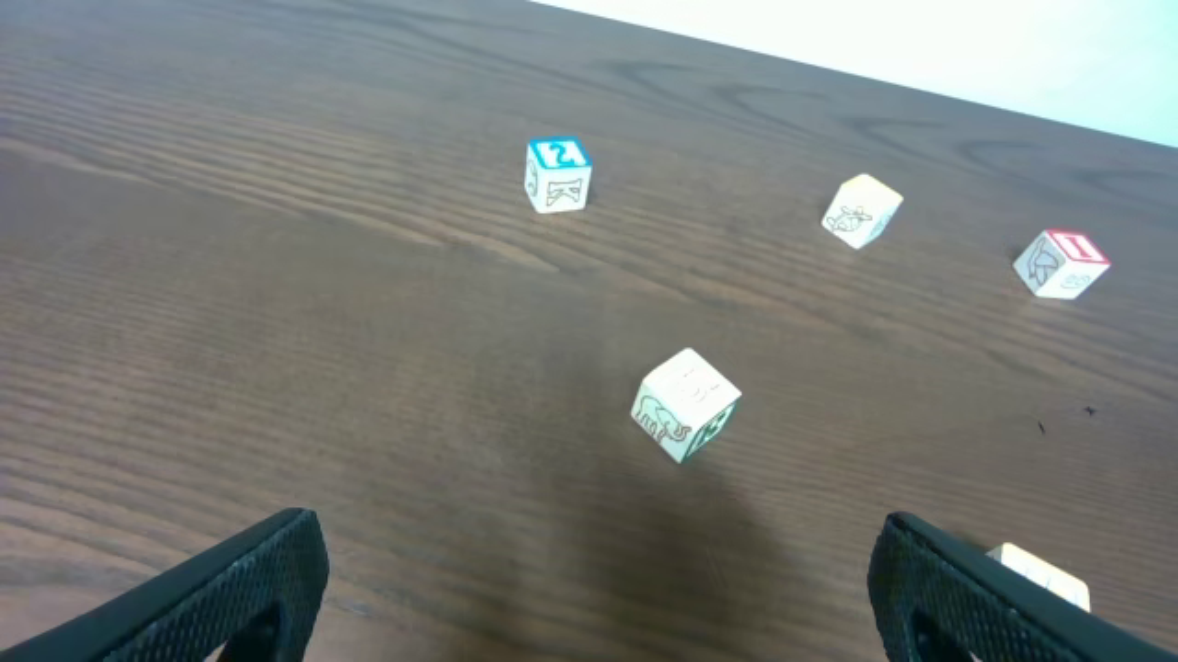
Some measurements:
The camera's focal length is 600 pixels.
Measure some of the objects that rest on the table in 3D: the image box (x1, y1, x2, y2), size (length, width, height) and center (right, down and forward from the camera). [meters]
1. white toy block: [631, 348, 742, 463]; [0.033, 0.030, 0.030]; [0.038, 0.035, 0.248] m

